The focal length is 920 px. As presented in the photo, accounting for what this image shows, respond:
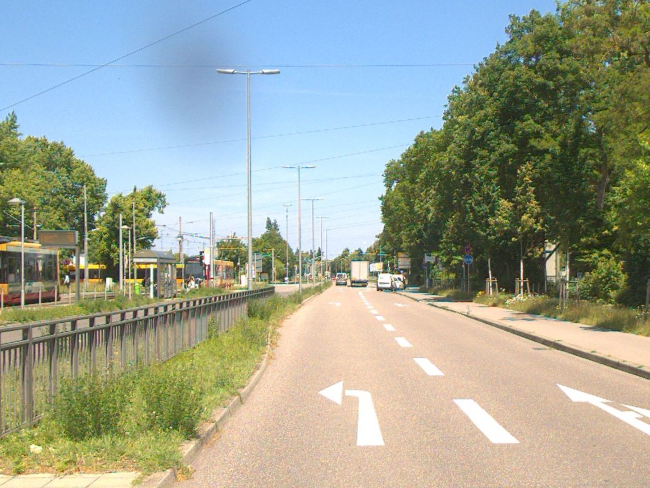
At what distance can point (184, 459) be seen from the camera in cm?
710

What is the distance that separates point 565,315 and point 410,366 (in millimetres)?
15938

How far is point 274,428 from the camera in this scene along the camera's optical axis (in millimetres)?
9426

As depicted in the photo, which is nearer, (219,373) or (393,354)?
(219,373)

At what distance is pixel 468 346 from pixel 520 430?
38.4 ft

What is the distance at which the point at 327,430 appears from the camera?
9205 millimetres

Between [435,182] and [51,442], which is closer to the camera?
[51,442]

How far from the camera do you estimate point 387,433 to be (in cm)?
896

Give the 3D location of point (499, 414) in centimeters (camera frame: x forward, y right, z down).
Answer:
(1024, 198, 183)

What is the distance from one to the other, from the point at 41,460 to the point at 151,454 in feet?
2.66

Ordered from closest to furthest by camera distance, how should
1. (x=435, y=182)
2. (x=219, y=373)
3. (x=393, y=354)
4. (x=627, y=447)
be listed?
(x=627, y=447) < (x=219, y=373) < (x=393, y=354) < (x=435, y=182)

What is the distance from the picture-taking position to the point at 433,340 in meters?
22.9

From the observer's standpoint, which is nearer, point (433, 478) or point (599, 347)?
point (433, 478)

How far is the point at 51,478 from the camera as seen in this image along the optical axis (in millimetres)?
6562

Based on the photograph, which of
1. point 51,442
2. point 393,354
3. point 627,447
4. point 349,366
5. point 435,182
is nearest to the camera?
point 51,442

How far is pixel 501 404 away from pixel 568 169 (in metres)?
23.5

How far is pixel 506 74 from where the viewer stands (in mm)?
51753

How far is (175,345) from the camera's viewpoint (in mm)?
15252

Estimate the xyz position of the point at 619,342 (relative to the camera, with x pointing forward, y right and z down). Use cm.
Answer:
(1953, 636, 204)

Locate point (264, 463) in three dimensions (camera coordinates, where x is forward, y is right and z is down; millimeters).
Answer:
(7594, -496, 1733)

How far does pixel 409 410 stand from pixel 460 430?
136 centimetres

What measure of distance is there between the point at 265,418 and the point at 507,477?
355cm

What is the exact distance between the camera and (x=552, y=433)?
905 cm
